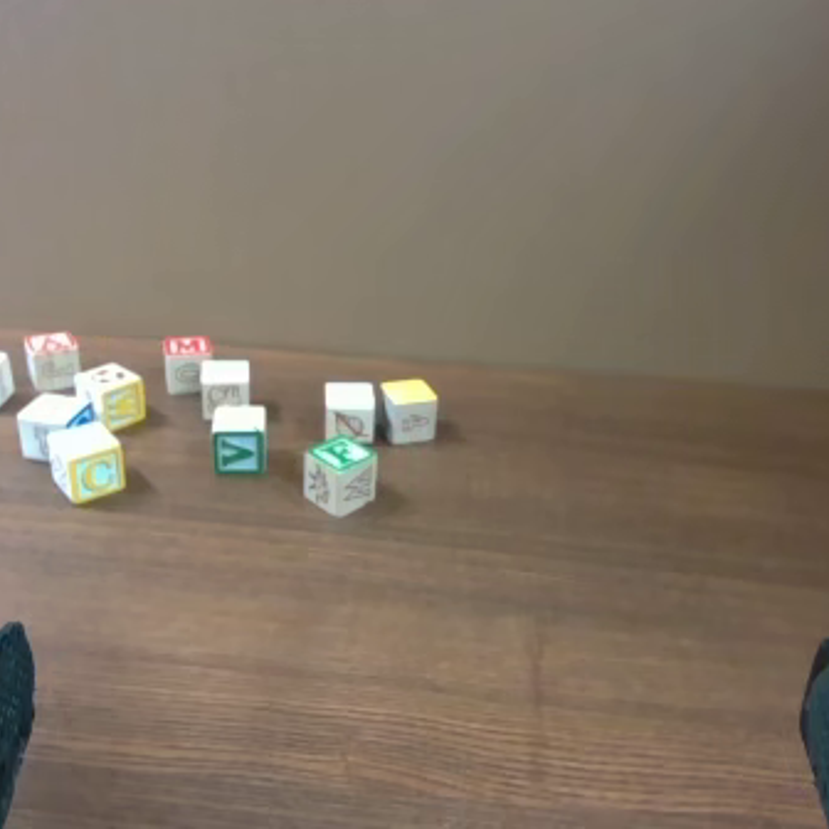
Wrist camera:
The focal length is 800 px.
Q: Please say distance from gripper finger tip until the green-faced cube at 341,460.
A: 34.2 centimetres.
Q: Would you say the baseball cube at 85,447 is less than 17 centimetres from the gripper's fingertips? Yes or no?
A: No.
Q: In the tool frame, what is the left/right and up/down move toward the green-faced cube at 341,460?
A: Left: 4.4 centimetres and down: 14.7 centimetres.
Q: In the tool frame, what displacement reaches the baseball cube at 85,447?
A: Left: 18.1 centimetres, down: 13.8 centimetres and forward: 30.3 centimetres.
